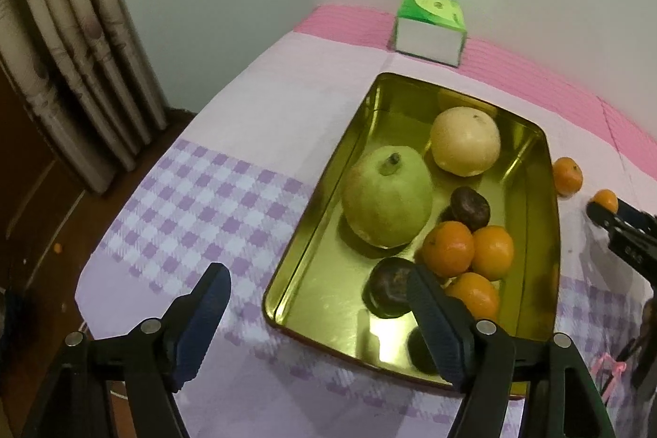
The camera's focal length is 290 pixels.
Input: Sliding the pale yellow pear straight sideways out of the frame, which way is the shorter trip, left or right?
Output: Right
Input: If the pale yellow pear had to be moved to sit on the centre marker, should it go left or right?
Output: Left
